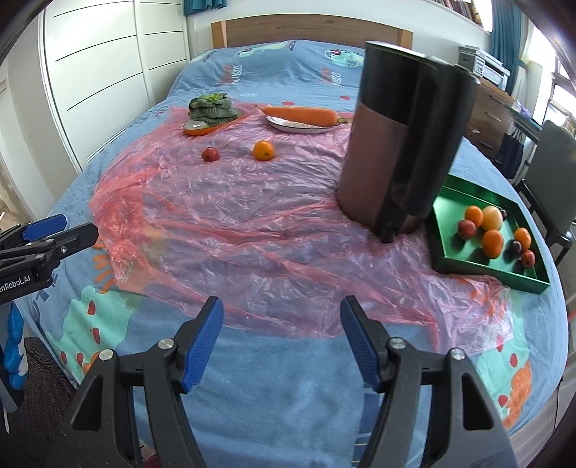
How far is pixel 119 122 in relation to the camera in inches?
34.88

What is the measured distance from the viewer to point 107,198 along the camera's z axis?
1.041 feet

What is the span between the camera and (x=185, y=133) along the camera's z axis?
50.0cm

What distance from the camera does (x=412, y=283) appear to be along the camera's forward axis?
21.3cm

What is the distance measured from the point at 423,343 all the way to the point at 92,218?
543mm

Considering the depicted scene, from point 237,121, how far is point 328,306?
48.2cm

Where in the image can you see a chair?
[550,172]

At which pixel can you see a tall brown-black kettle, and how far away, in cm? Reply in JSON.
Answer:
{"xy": [403, 144], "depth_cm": 18.4}

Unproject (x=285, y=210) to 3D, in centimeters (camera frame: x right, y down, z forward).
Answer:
(0.5, -4.3, 30.4)

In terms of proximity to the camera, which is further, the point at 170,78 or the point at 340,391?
the point at 170,78

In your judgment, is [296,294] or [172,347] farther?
[296,294]

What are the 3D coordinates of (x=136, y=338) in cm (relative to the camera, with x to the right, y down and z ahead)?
(-16.1, 10.8, 19.1)

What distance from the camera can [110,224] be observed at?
295mm

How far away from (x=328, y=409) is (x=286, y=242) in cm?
19.1

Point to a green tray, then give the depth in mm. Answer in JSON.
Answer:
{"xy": [468, 269], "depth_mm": 210}

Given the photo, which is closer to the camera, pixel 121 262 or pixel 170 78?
pixel 121 262

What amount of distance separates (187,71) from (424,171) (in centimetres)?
142.6

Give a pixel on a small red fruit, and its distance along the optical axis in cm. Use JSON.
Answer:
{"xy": [211, 154], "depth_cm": 39.5}

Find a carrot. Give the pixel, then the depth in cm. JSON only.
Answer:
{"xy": [300, 117], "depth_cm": 47.4}

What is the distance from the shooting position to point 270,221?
0.957 feet

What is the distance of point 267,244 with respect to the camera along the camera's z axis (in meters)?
0.267

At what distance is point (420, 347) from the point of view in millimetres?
177
